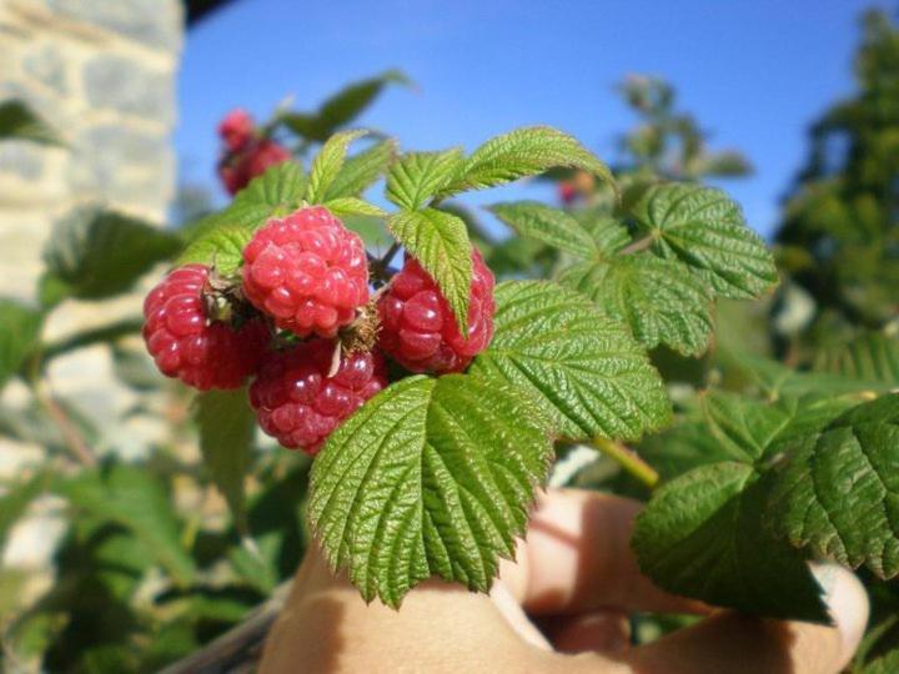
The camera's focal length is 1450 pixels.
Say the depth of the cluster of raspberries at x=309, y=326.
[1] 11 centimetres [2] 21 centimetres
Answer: [2] 21 centimetres
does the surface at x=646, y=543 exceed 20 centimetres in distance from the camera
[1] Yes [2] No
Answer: [1] Yes
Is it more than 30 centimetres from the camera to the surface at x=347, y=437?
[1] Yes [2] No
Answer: [2] No
